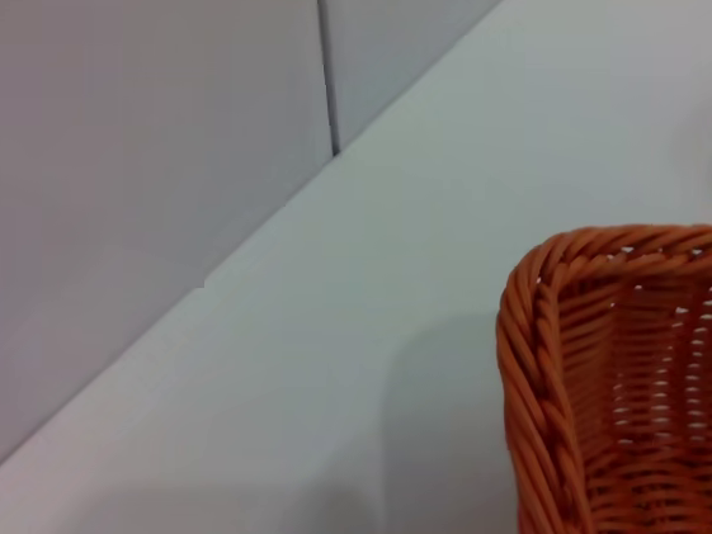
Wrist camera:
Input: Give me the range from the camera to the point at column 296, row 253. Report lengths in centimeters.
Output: 38.4
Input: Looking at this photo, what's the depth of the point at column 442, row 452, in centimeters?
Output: 32.8
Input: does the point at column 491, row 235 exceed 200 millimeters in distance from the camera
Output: yes
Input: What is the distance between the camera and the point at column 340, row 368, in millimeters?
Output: 347
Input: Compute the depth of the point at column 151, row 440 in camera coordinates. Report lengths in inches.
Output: 13.0
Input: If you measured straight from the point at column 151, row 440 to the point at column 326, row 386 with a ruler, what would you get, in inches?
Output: 3.1
